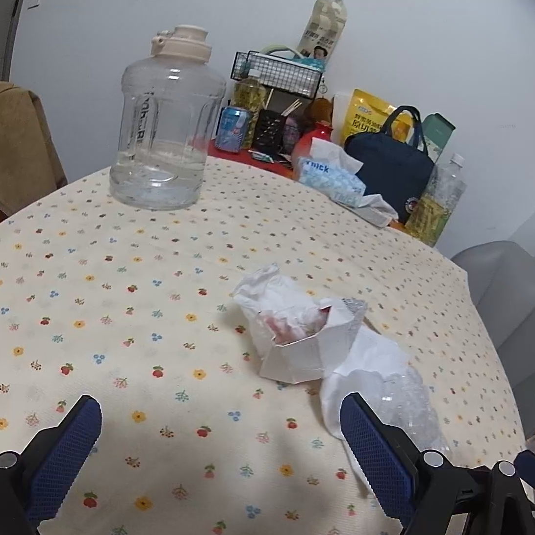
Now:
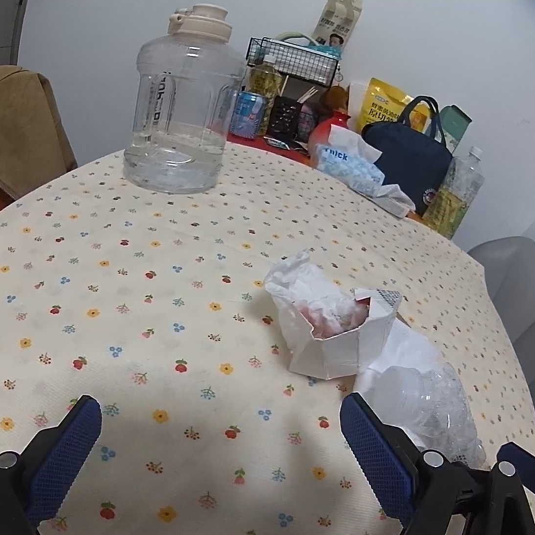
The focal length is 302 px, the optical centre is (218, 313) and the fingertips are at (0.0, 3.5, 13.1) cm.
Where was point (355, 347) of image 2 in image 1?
[315, 353]
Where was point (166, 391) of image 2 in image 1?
[144, 394]
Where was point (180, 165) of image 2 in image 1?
[163, 183]
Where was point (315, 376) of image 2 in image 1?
[283, 381]
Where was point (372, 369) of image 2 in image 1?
[337, 373]
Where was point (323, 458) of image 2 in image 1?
[291, 457]
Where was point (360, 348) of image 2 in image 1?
[321, 353]
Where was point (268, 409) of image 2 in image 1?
[238, 411]
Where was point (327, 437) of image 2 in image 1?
[295, 437]
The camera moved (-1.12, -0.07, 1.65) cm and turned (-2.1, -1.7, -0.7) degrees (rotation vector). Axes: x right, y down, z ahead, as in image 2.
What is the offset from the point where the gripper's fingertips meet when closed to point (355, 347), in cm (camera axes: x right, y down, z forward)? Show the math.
Same point in image 1: (315, 353)
Lens distortion: too large to triangulate
Depth ≈ 14.4 cm
Right of the camera ≈ 7.0 cm
Down from the camera ≈ 1.8 cm
From the fingertips = (right, down, depth) − fingertips = (7.0, 1.8, 14.4) − (0.0, 3.5, 13.1) = (7.0, -1.7, 1.3) cm
Would the fingertips close on that exact spot? no
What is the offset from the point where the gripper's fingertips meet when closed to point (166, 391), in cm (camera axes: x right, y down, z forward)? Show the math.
Same point in image 1: (144, 394)
Lens distortion: too large to triangulate
Depth ≈ 15.4 cm
Right of the camera = (x − centre x) × depth / focal length = (166 − 218) × 15.4 / 302 = -2.7 cm
Down from the camera = (y − centre y) × depth / focal length = (391 − 313) × 15.4 / 302 = 4.0 cm
From the fingertips = (right, down, depth) − fingertips = (-2.7, 4.0, 15.4) − (0.0, 3.5, 13.1) = (-2.7, 0.5, 2.3) cm
Would the fingertips close on that exact spot? no
